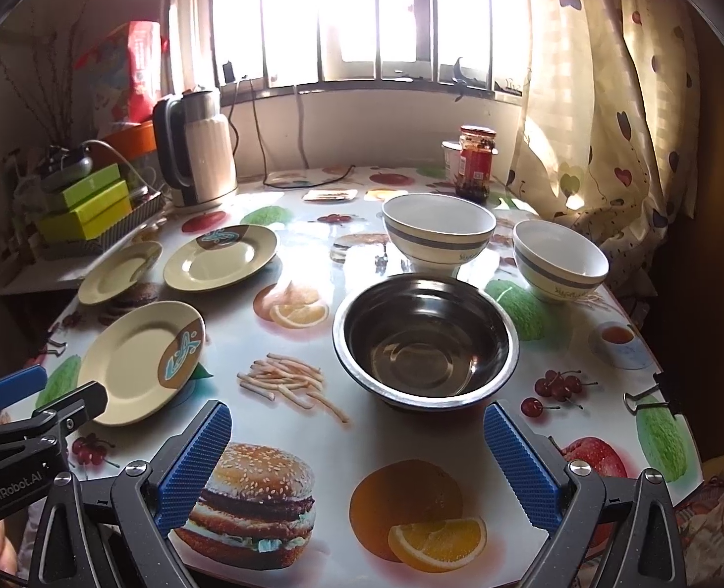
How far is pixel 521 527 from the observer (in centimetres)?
11.9

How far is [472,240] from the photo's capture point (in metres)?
0.244

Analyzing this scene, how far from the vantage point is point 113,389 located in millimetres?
194

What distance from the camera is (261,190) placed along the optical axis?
579mm

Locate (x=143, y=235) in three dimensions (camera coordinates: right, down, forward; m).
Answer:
(-0.400, -0.115, 0.450)

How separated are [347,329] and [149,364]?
18.4 cm

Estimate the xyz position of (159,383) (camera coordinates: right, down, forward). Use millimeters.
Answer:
(-165, 71, 201)

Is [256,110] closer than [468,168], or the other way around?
[468,168]

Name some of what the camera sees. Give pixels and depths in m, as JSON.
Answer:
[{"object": "large white banded bowl", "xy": [438, 233], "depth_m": 0.240}, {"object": "steel bowl", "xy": [425, 342], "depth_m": 0.235}, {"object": "red jar", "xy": [477, 161], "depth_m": 0.469}]

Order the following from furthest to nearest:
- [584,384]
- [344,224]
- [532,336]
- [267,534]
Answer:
1. [344,224]
2. [532,336]
3. [584,384]
4. [267,534]

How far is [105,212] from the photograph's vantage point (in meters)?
0.448

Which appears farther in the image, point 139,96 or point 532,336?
point 139,96

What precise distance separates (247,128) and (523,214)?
680 mm

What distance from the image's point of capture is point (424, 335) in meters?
0.238

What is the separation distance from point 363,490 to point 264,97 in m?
0.823

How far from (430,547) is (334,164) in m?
0.780

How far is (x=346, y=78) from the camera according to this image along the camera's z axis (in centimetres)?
64.4

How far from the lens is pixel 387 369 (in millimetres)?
216
